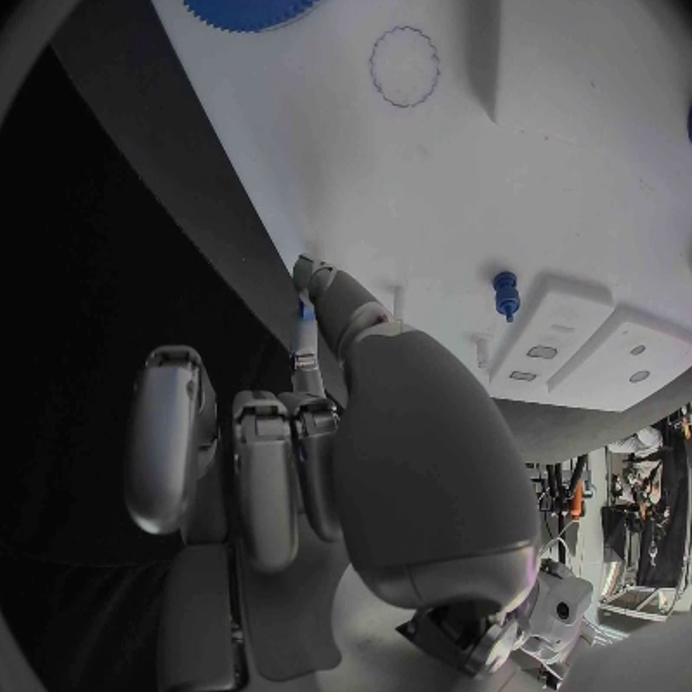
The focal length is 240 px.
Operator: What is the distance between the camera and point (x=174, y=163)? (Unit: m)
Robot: 0.100 meters.
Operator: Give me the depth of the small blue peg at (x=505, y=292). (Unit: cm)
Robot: 10.6 centimeters.
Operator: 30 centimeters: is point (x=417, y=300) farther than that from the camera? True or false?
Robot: False.
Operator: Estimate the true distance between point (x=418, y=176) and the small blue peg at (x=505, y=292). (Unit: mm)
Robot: 67 millimeters.
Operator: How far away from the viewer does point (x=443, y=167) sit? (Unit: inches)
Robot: 3.2 inches.
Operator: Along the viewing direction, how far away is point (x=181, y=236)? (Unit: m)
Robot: 0.150 meters.
